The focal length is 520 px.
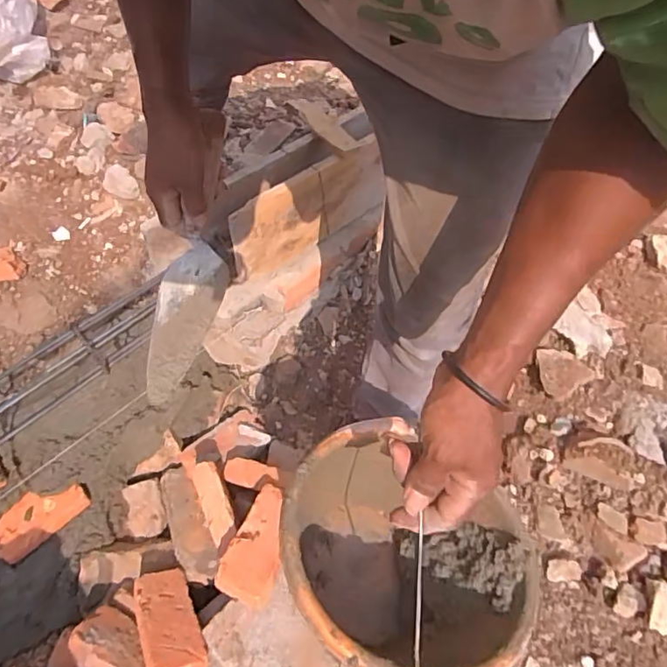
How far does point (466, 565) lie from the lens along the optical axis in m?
0.625

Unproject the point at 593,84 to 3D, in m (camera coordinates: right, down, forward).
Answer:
(0.176, -0.172, 0.353)

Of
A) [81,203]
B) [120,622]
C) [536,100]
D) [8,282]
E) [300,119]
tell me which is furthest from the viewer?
[300,119]

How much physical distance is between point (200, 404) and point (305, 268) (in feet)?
1.088

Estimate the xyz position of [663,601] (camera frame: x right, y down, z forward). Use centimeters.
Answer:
(41.1, 32.8, 75.7)

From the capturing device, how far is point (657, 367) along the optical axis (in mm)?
882

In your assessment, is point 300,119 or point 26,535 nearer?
point 26,535

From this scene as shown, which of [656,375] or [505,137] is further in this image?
[656,375]

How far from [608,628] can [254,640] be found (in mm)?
473

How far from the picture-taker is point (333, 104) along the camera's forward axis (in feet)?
4.423

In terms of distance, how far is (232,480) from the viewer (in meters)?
0.929

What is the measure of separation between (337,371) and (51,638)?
63.7 centimetres

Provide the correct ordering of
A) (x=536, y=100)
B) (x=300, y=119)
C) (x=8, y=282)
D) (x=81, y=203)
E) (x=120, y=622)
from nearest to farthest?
(x=536, y=100), (x=120, y=622), (x=8, y=282), (x=81, y=203), (x=300, y=119)

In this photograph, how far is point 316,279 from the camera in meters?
1.053

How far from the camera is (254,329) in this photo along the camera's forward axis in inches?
40.07

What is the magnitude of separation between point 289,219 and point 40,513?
25.50 inches

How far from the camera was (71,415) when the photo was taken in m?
0.952

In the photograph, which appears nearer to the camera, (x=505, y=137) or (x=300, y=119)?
(x=505, y=137)

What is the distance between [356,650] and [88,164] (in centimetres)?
102.7

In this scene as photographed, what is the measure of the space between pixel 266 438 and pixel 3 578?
471mm

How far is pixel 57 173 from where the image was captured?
3.436 ft

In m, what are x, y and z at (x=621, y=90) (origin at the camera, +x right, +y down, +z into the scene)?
(0.187, -0.161, 0.341)

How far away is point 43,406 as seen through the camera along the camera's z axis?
0.928m
